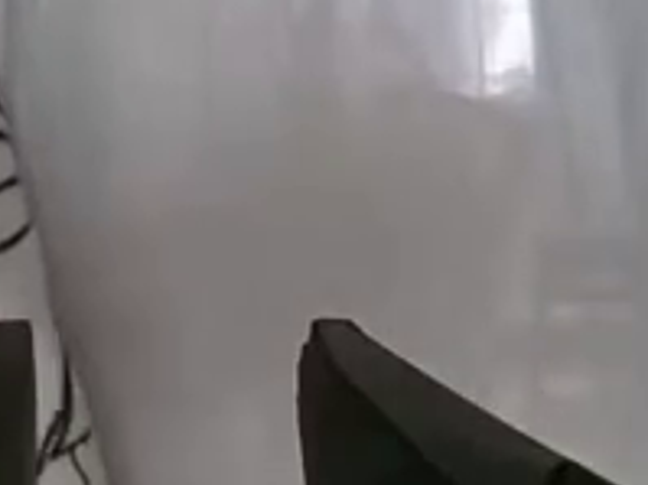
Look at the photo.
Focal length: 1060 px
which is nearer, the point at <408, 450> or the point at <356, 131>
The point at <408, 450>
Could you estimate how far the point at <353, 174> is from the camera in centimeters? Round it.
17cm
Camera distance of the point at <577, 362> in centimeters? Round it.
17cm
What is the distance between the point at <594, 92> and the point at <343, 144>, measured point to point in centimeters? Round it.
4cm
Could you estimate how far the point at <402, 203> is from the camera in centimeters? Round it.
17cm
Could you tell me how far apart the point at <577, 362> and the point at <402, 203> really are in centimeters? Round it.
3cm
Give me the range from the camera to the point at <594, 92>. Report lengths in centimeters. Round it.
17cm
